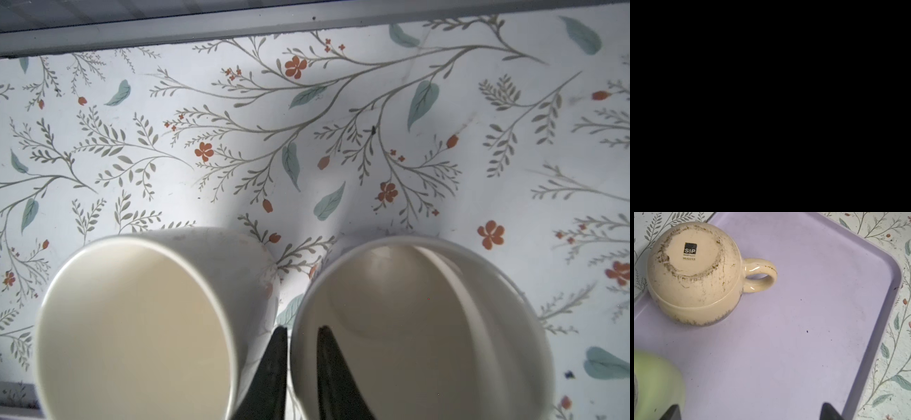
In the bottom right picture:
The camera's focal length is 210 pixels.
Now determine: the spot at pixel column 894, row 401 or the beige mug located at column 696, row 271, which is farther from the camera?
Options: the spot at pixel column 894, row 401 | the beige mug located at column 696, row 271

the spot at pixel column 894, row 401

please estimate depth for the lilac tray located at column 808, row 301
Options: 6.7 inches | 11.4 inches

11.4 inches

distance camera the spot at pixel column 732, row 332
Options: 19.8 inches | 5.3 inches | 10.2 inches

10.2 inches

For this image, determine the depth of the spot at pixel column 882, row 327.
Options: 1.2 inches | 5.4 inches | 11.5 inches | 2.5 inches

11.5 inches

